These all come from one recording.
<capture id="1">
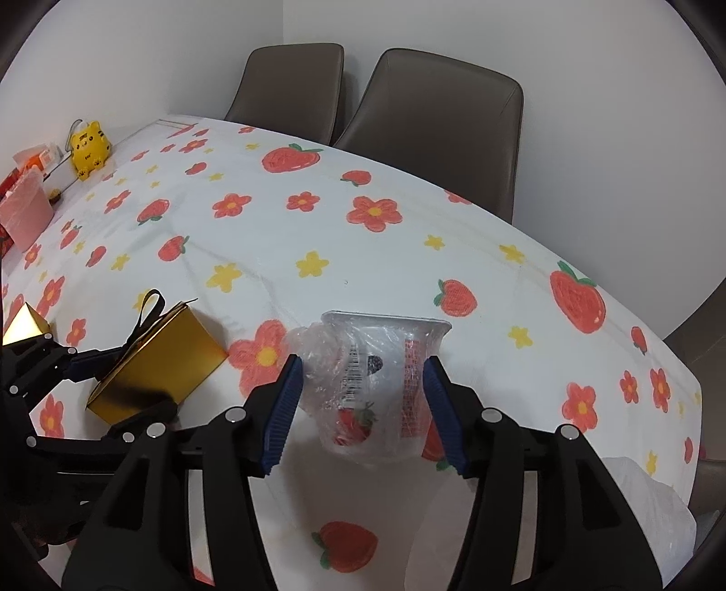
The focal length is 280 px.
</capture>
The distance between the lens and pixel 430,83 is 0.53 m.
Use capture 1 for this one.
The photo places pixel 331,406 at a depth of 0.11 m.
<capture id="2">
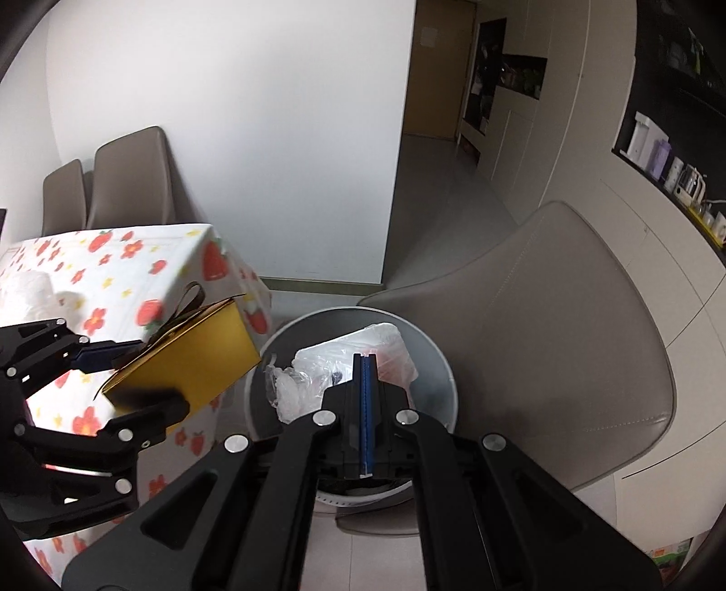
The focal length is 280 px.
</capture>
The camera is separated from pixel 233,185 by 0.91 m.
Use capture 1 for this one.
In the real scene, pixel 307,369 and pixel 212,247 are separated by 0.17 m, point to point.
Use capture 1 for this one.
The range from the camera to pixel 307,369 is 0.12 m.
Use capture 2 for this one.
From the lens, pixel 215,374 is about 0.13 m away.
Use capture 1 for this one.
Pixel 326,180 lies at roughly 0.29 m from the camera.
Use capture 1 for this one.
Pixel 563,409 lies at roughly 0.15 m from the camera.
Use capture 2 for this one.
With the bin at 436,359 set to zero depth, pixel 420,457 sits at -0.24 m.
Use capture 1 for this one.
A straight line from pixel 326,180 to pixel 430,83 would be 0.49 m long.
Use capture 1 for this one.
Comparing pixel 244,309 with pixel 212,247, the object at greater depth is pixel 212,247.
